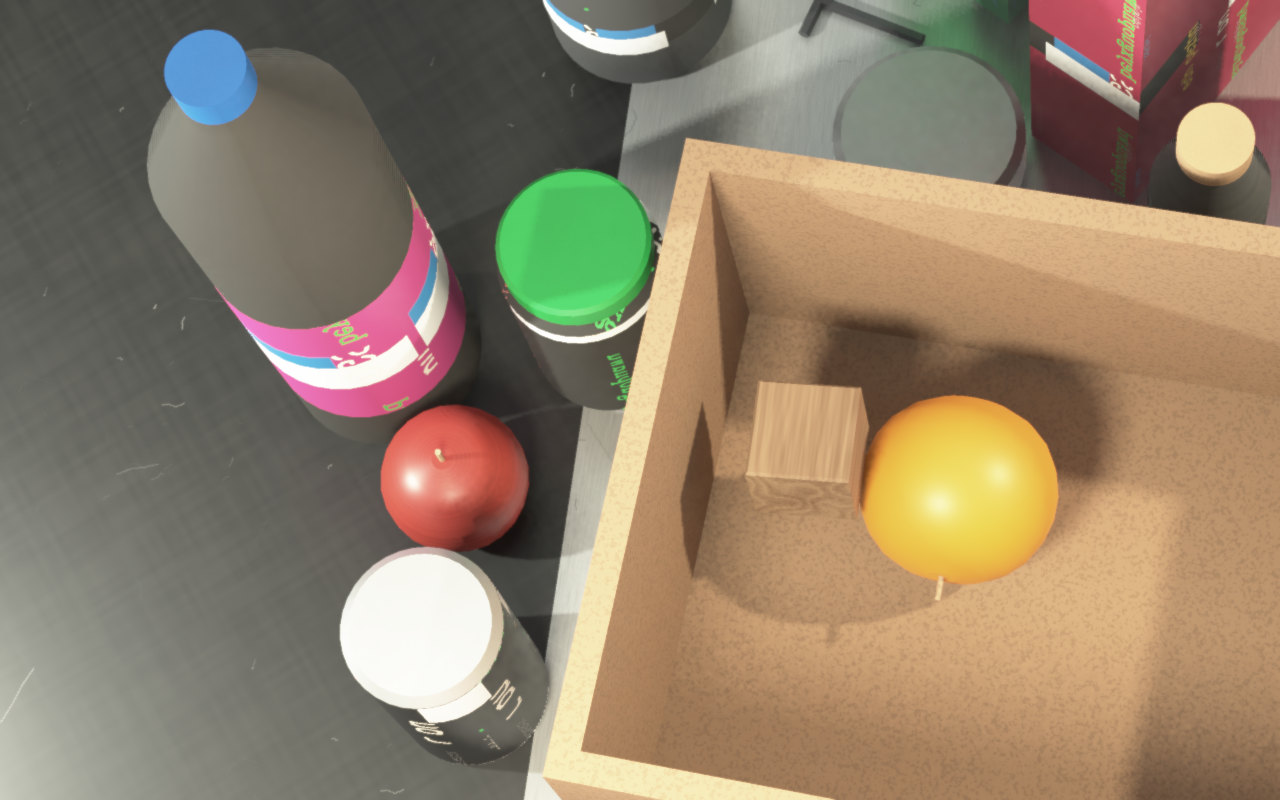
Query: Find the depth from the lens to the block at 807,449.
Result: 1.23 meters.
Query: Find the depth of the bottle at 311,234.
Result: 1.14 meters.
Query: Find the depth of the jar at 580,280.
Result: 1.24 meters.
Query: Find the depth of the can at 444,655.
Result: 1.20 meters.
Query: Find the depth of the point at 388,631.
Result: 1.20 meters.
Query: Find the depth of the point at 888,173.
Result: 1.19 meters.
